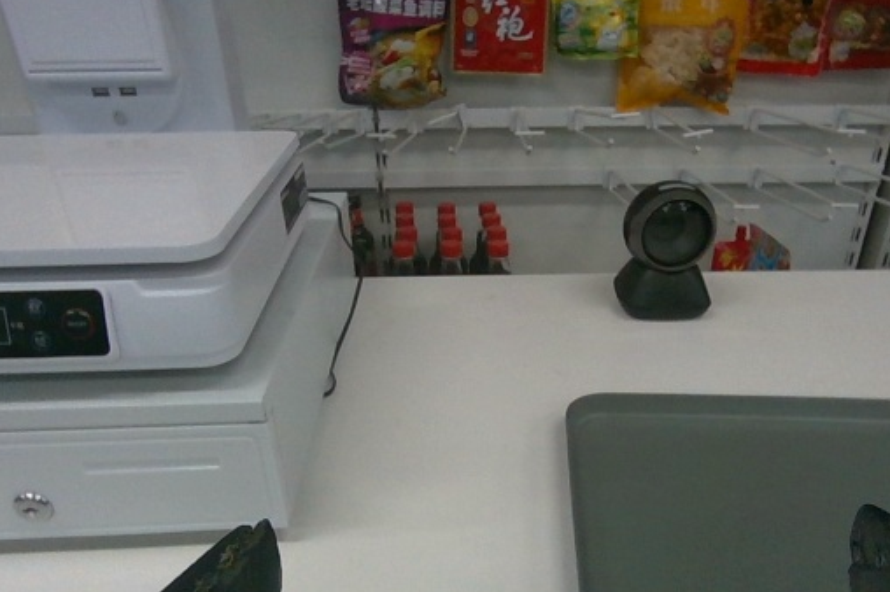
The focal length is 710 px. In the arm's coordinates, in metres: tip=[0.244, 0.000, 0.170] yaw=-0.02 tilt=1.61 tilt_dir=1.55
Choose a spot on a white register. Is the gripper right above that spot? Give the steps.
White register: pixel (93, 298)
Going straight down, the gripper lands: below the image
Offset right in the image ≈ -0.212 m
Offset up in the image ≈ 0.263 m
Image right, in the arm's axes = (cos(yaw), sin(yaw)) = (cos(-0.02), sin(-0.02)) = (1.000, -0.020)
Image up, in the arm's axes = (-sin(yaw), cos(yaw)) = (0.020, 1.000)
Move = offset right * image right + offset up * image up = -0.212 * (1.000, -0.020) + 0.263 * (0.020, 1.000) = (-0.207, 0.267) m
Goal = tip + move = (0.244, 0.000) + (-0.207, 0.267) = (0.037, 0.267) m
Distance to move = sqrt((-0.207)^2 + 0.267^2) = 0.338 m
Lined up (within 0.02 m)? 0.338 >= 0.02, so no
